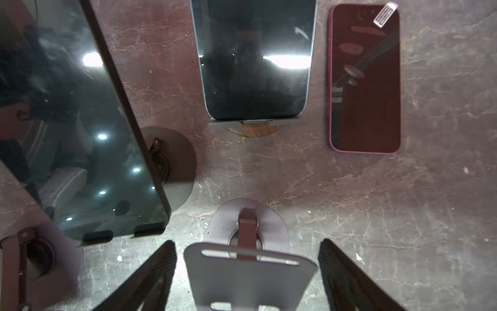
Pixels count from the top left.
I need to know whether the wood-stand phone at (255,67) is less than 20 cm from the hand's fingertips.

yep

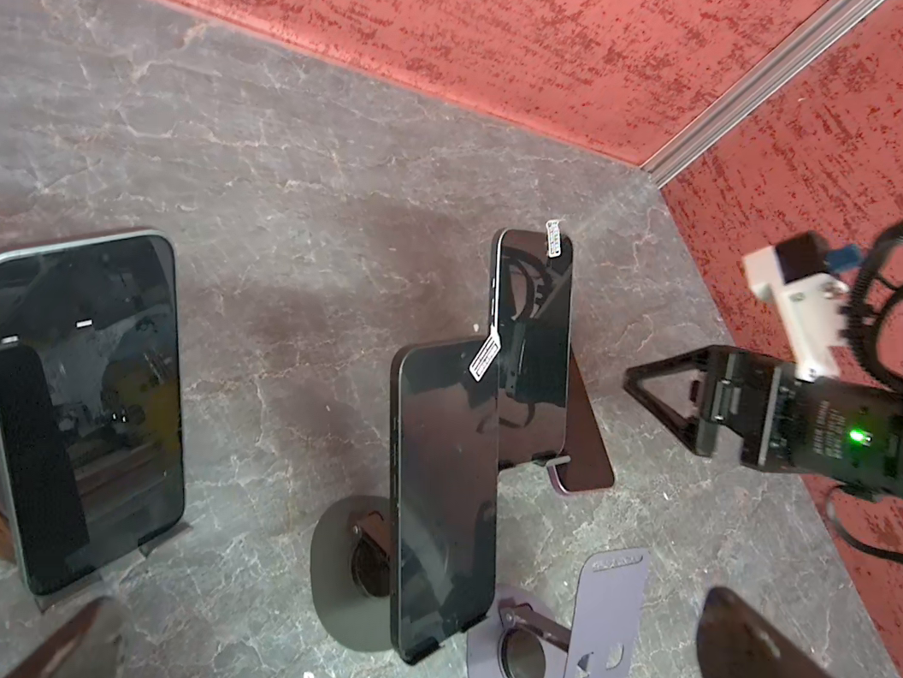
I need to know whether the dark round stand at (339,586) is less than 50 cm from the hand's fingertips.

yep

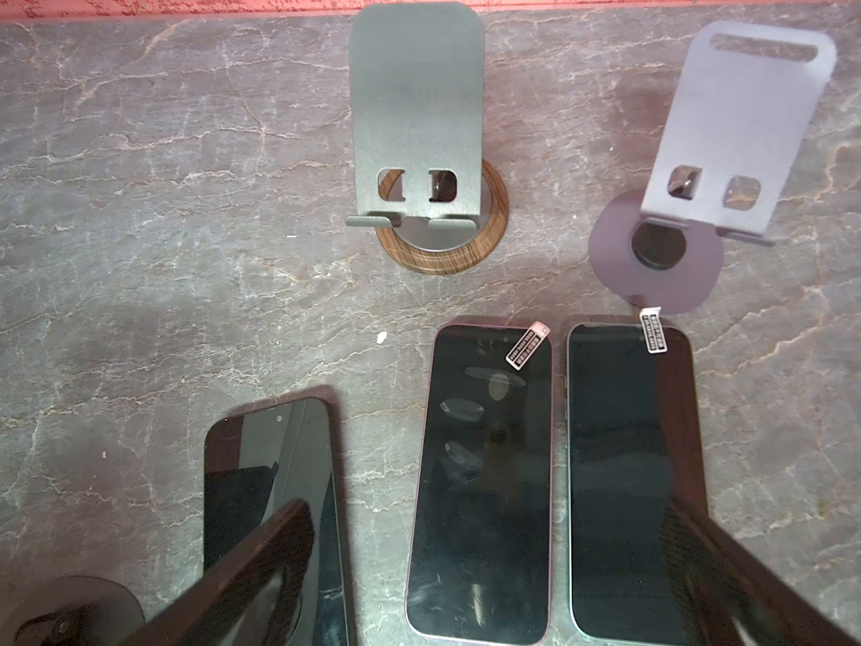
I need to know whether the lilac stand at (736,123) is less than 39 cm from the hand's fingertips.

yep

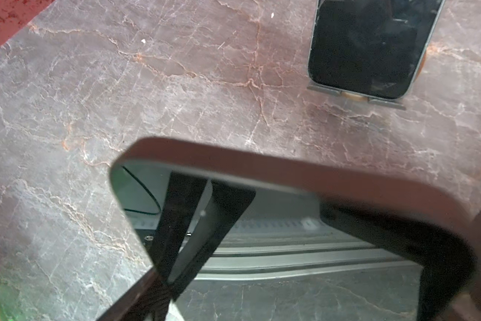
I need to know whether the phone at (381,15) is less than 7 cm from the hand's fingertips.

nope

